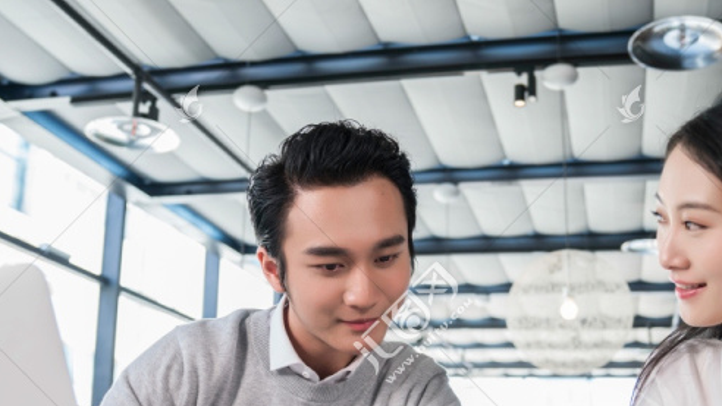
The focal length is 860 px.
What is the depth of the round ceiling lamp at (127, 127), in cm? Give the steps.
Endpoints: (83, 132), (176, 133)
True size ≈ 37.8 cm
Size in pixels = √((176 - 83)² + (133 - 132)²) = 93 px
Distance = focal length × true size / size in pixels = 860 × 37.8 / 93 = 349.5 cm
